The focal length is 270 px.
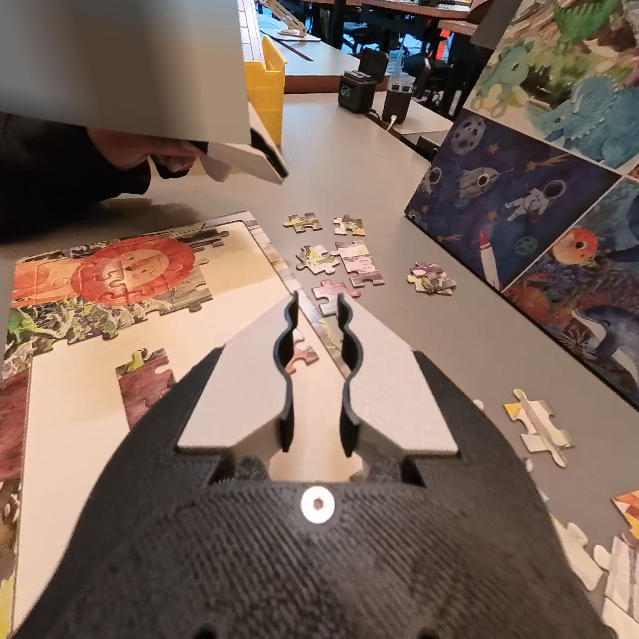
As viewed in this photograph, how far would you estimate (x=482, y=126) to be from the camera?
0.251 m

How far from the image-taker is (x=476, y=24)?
156.9cm

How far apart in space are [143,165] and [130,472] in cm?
34.0

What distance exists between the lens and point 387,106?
0.528 m

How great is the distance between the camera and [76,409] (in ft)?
0.553

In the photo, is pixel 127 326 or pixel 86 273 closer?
pixel 127 326

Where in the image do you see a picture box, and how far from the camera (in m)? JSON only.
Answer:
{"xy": [518, 214], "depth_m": 0.237}

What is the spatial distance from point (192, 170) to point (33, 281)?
0.232m

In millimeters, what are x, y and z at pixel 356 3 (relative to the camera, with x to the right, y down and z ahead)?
(327, -2762, 2341)

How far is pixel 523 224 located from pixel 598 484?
198 mm

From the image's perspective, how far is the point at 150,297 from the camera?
228 mm

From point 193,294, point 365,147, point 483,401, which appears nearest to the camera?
point 483,401

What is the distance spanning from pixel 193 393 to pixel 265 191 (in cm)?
32.9

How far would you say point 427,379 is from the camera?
8.2 cm

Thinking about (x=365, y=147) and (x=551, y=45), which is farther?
(x=365, y=147)

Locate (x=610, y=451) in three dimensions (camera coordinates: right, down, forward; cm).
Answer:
(19.0, 8.6, 17.5)

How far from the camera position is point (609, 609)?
0.129m

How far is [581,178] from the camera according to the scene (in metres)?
0.202
